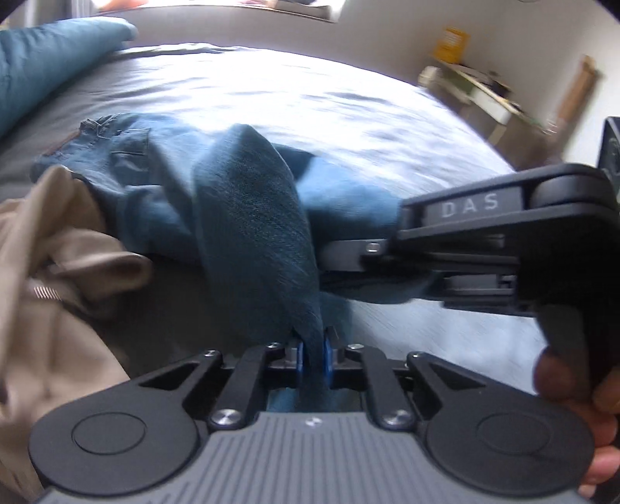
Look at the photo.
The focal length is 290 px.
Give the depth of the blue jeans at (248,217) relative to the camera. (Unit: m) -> 0.139 meters
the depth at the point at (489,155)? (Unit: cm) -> 85.8 centimeters
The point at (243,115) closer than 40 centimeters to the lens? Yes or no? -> No
